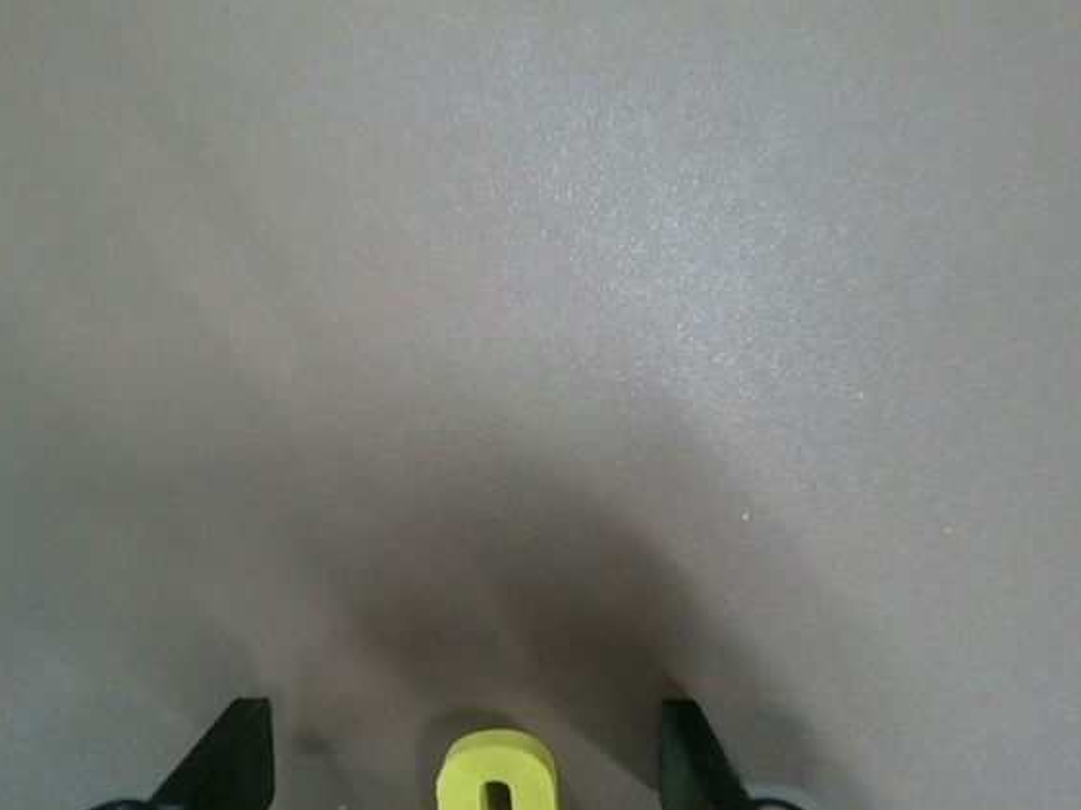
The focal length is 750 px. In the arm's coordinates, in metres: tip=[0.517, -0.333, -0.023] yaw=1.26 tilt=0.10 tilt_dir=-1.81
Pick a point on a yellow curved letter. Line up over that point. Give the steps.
Yellow curved letter: pixel (497, 756)
Spot straight below the gripper: (466, 721)
Gap right in the picture ≈ 0.009 m
Gap up in the picture ≈ 0.002 m
Picture right, in the arm's axes = (cos(yaw), sin(yaw)) = (cos(1.26), sin(1.26)) = (0.306, 0.952)
Picture up, in the arm's axes = (-sin(yaw), cos(yaw)) = (-0.952, 0.306)
Move = gap right × picture right + gap up × picture up = 0.009 × (0.306, 0.952) + 0.002 × (-0.952, 0.306) = (0.001, 0.009) m
Goal = tip + move = (0.517, -0.333) + (0.001, 0.009) = (0.518, -0.324) m
Distance to move = √(0.001² + 0.009²) = 0.009 m
Already lined up (within 0.02 m)? 0.009 < 0.02, so yes
